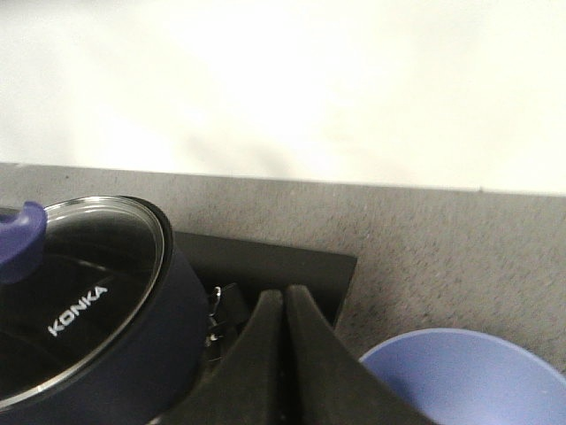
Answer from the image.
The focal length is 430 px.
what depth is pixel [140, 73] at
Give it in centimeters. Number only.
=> 51.2
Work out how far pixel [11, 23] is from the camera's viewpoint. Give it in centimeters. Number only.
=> 53.0
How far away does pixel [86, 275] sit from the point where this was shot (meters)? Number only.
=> 0.279
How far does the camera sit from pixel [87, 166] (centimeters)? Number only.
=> 68.5
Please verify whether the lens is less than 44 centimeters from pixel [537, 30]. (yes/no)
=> yes
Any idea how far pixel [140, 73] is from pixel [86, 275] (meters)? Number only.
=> 0.310
